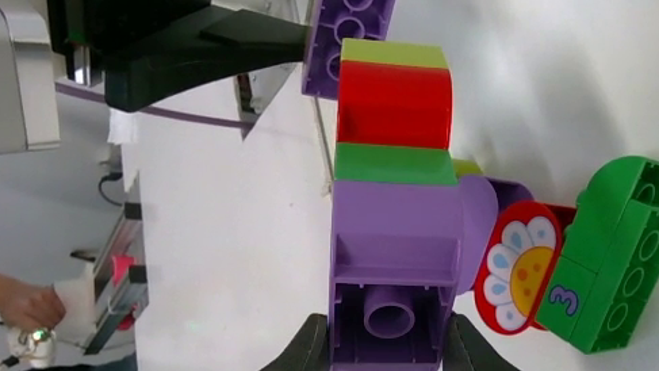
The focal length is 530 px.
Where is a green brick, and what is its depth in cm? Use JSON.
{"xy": [378, 164], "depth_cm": 13.2}
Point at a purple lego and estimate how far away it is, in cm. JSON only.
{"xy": [353, 6], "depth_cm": 22.3}
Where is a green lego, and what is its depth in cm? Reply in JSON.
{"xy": [642, 179], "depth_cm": 20.4}
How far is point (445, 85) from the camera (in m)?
0.14
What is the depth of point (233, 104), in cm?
56.5
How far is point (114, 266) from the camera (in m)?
0.89
